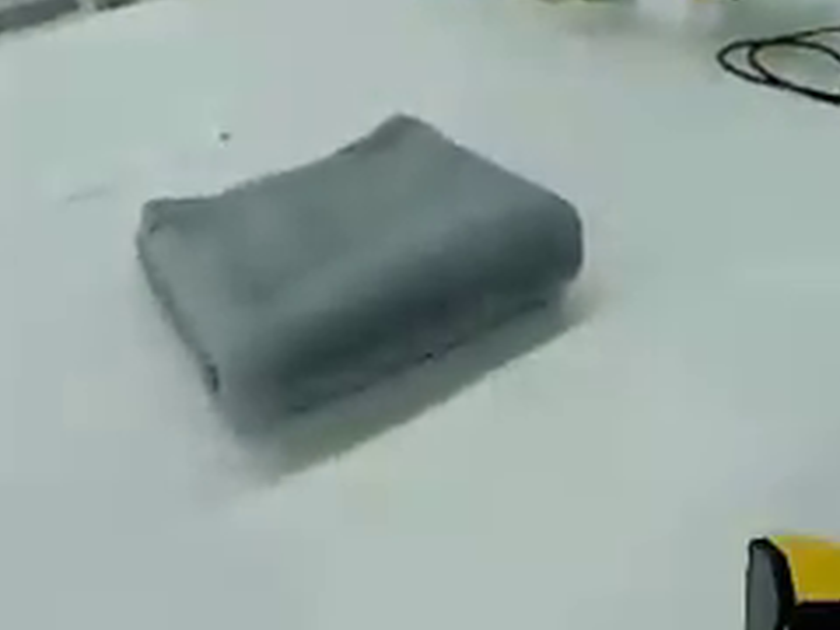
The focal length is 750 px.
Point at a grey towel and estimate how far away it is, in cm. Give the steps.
Pixel: (334, 271)
Opposite edges: (174, 323), (555, 193)
Apparent span = √((555 - 174)² + (323 - 193)²) = 403 px
Real span ≈ 19.2 cm
Depth = focal length · real span / apparent span = 750 · 19.2 / 403 = 35.7 cm
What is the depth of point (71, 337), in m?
0.36
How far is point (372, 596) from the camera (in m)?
0.23
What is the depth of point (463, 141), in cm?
54.0
